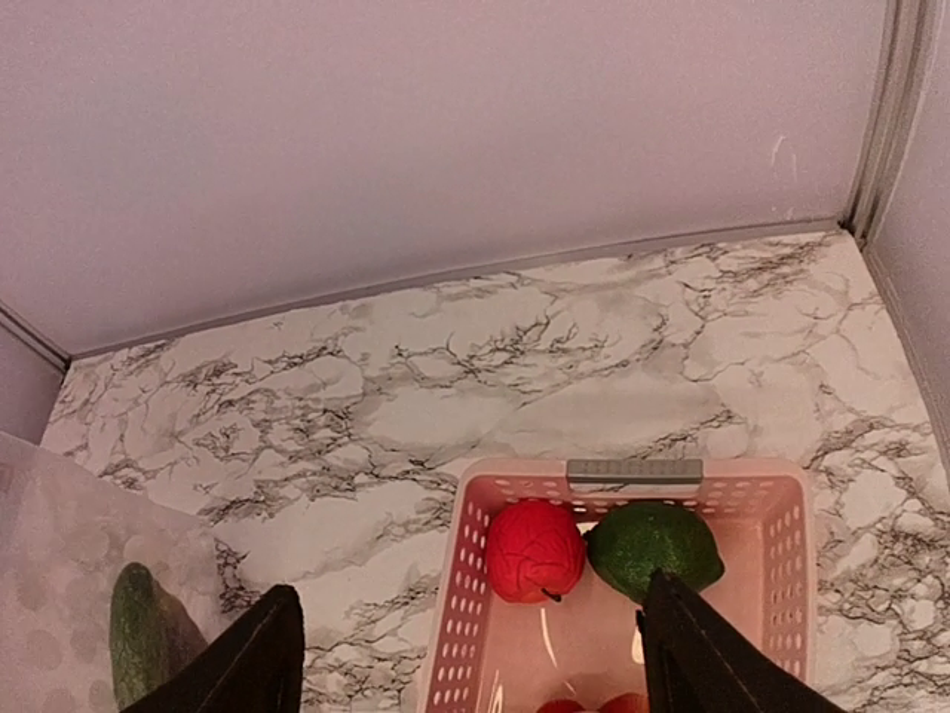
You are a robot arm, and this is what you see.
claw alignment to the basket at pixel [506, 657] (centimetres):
right by 3; down by 23
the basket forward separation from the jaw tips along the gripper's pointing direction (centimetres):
12
